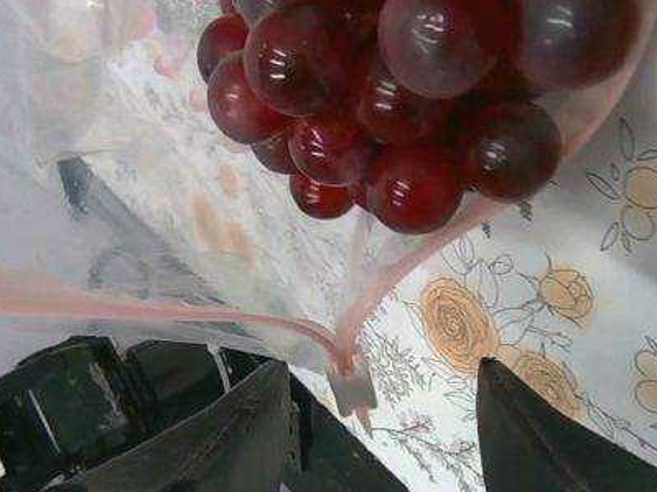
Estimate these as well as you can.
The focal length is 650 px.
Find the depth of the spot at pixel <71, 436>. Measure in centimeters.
About 36.7 cm from the camera.

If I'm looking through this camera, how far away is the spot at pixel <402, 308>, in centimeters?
Around 26.3 cm.

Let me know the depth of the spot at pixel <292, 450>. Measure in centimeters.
I'd estimate 41.1 cm.

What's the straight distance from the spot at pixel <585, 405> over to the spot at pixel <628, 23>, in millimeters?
It comes to 136 mm.

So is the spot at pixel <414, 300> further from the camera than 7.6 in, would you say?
yes

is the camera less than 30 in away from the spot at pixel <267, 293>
yes

